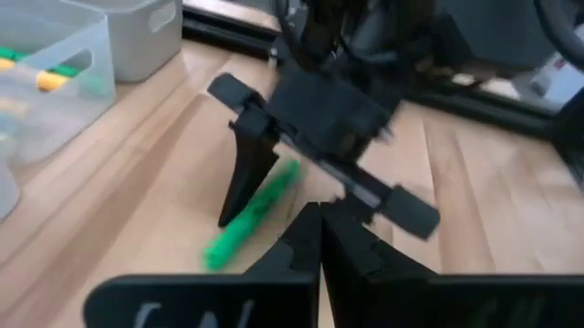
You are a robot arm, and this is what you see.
### distance pixel (207, 270) and pixel (36, 208)
Report lengths in mm.
136 mm.

### In terms of distance to the camera, which is greater: pixel (157, 142) or pixel (207, 270)?
Pixel (157, 142).

### Which one is less deep in the scene, pixel (43, 30) or pixel (350, 71)?
Pixel (350, 71).

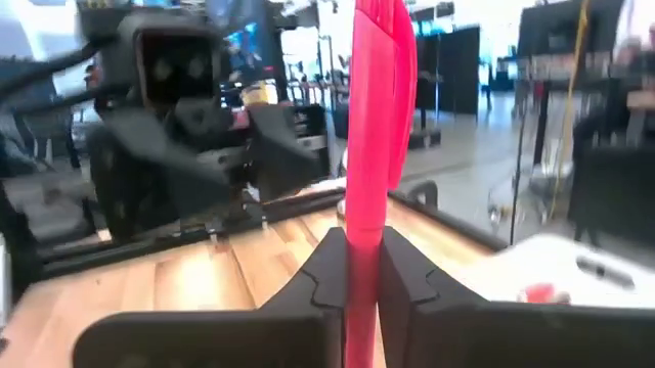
### distance pixel (417, 145) and pixel (202, 235)
Report lengths in mm.
4066 mm.

### In terms of distance to the camera, which is greater: pixel (202, 235) or pixel (417, 145)?
Pixel (417, 145).

### Which one is less deep in the scene, pixel (543, 264) or pixel (88, 291)?
Pixel (543, 264).

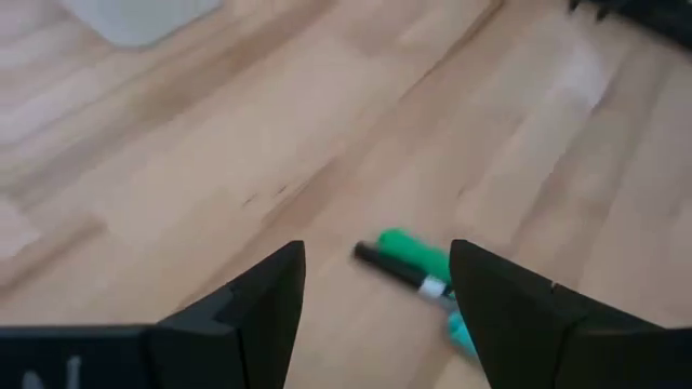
### distance pixel (324, 84) and pixel (111, 243)
Report lengths in mm.
200 mm.

### In terms of distance to the camera, which is greater: pixel (362, 17) or pixel (389, 373)?
Pixel (362, 17).

### Which one is less deep in the scene, pixel (422, 306) or pixel (324, 84)?
Pixel (422, 306).

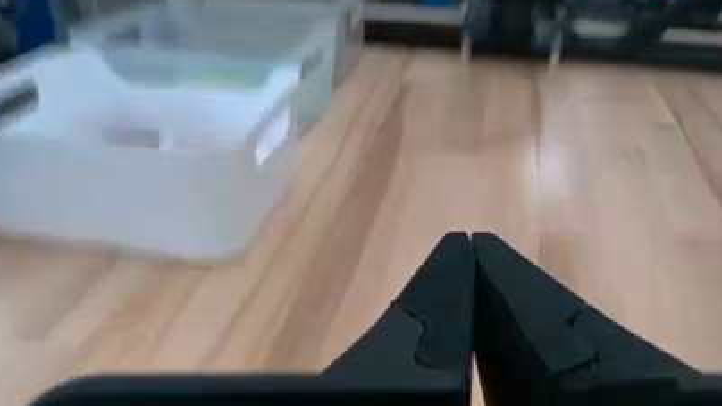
### distance pixel (640, 192) and pixel (29, 385)
Report lengths in mm.
408 mm.

### In terms of distance to the camera, which is greater: pixel (331, 194) or pixel (176, 353)?
Pixel (331, 194).

### Which one is less deep in the scene, pixel (494, 326) or pixel (29, 385)?
Pixel (494, 326).

